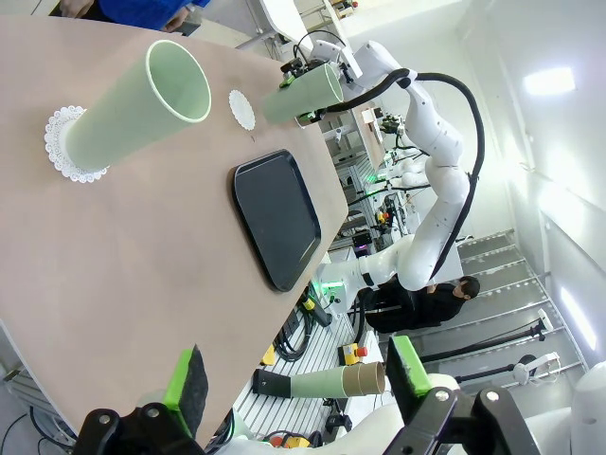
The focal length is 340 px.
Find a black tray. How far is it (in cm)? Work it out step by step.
Location: (272, 201)
Edges: (256, 161), (301, 273)
Apparent span = √((301 − 256)² + (273 − 161)²) = 121 px
Actual span ≈ 27.5 cm
Distance from the camera = focal length × actual span / apparent span = 340 × 27.5 / 121 = 77.3 cm
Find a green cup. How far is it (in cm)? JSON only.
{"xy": [316, 90], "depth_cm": 64.2}
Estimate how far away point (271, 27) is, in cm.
135.7
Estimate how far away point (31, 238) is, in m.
0.25
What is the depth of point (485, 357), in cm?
295.2
